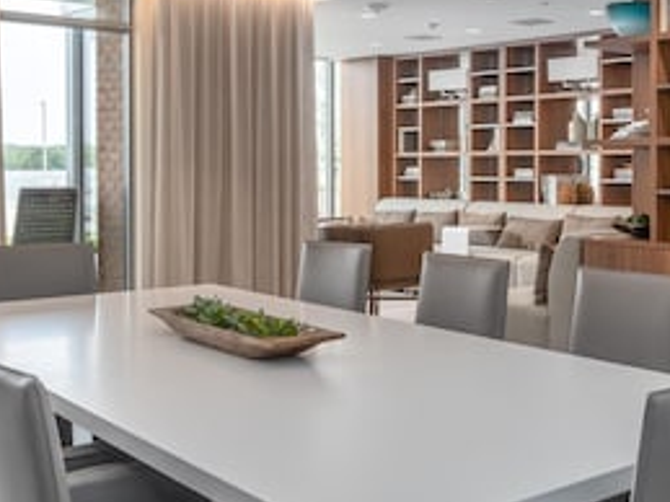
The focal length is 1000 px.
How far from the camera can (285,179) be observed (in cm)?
728

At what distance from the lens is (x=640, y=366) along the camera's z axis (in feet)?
9.24

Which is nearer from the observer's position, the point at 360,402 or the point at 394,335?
the point at 360,402

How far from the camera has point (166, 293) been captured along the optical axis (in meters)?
4.14

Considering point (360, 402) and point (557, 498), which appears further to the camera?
point (360, 402)

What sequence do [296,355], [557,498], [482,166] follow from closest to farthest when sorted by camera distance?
[557,498] < [296,355] < [482,166]

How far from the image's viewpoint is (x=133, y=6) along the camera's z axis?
22.2ft

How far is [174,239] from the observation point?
6.84 m

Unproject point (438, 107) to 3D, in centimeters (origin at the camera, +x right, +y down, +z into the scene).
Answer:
(117, -161, 1114)

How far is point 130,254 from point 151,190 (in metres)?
0.46

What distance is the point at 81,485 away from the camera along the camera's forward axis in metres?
2.17

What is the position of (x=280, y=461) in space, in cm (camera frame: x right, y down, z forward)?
(-9, 36, 177)

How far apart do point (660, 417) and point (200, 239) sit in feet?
18.9

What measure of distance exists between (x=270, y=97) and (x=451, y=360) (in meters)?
4.83

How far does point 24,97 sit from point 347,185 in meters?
6.01

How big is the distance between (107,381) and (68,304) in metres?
1.43

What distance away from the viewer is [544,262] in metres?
6.06

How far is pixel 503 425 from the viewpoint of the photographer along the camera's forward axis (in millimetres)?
1968

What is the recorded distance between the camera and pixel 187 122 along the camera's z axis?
6850mm

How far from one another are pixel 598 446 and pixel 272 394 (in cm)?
79

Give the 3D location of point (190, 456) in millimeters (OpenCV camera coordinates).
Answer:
(-245, 355, 1824)

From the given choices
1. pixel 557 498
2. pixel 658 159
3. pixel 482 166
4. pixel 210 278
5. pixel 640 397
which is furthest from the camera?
pixel 482 166

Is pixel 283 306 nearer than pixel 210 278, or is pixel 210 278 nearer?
pixel 283 306
